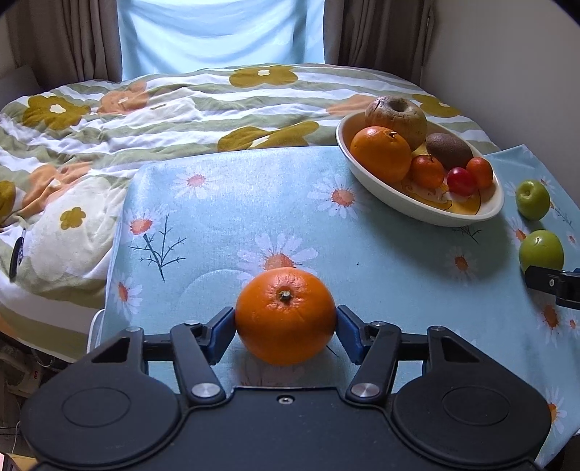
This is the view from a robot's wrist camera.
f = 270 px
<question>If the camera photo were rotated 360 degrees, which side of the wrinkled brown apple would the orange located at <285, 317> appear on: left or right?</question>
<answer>left</answer>
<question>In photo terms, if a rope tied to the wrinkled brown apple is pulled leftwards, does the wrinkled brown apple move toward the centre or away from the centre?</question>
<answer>toward the centre</answer>
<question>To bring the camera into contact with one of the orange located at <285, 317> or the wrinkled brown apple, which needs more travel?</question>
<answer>the wrinkled brown apple</answer>
